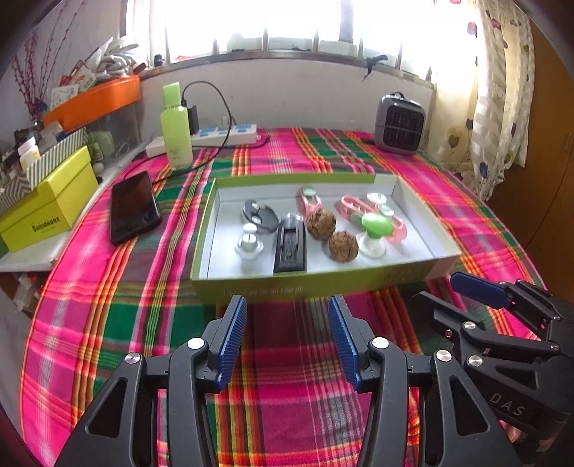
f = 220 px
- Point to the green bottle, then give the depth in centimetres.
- (176, 126), 29 cm
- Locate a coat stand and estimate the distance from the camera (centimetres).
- Coat stand not visible
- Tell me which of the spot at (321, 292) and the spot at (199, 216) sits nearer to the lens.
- The spot at (321, 292)
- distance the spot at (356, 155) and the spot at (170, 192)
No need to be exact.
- Approx. 34 cm
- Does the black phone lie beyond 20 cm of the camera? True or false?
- True
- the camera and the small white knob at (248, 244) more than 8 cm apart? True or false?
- True
